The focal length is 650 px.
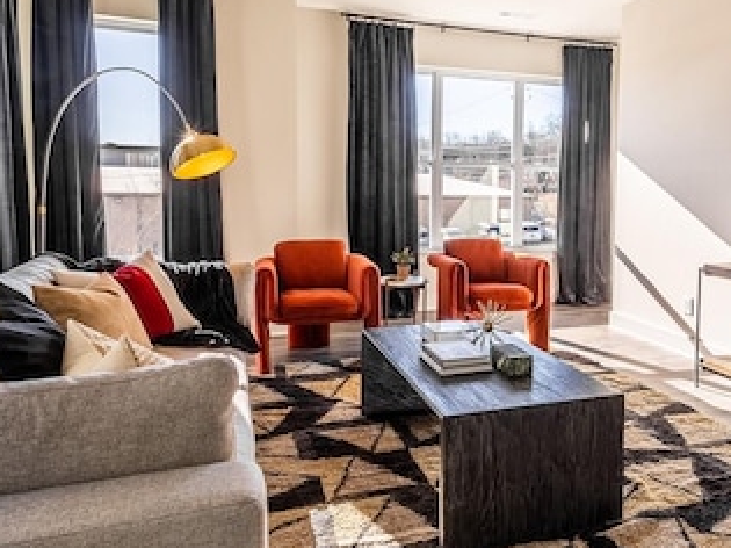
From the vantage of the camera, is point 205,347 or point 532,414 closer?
point 532,414

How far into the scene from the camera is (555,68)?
5.97m

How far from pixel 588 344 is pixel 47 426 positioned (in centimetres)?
393

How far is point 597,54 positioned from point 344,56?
2491 mm

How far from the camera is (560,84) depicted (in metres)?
6.01

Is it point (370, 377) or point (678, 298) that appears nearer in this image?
point (370, 377)

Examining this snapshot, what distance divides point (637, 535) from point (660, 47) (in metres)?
3.55

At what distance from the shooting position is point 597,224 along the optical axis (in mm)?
6124

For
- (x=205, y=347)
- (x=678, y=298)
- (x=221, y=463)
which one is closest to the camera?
(x=221, y=463)

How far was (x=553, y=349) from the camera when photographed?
4.46m

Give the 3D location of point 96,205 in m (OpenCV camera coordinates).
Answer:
(-1.74, -0.48, 4.57)

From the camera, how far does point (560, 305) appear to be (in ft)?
20.1

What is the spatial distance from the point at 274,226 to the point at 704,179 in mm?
3105

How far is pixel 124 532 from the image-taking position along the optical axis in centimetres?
125

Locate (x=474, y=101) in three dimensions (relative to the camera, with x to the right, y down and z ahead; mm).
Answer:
(1056, -1645, 5919)

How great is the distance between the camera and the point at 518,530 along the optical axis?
2.11 m

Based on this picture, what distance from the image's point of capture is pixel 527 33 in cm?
581

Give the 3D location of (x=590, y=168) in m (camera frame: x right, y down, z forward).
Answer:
(2.22, -1.04, 6.02)

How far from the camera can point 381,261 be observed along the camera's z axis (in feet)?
18.3

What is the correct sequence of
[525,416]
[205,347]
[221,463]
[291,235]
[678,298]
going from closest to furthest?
1. [221,463]
2. [525,416]
3. [205,347]
4. [678,298]
5. [291,235]

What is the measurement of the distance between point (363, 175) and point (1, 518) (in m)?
4.44

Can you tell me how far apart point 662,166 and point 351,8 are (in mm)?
2807

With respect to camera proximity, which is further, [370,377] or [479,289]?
[479,289]
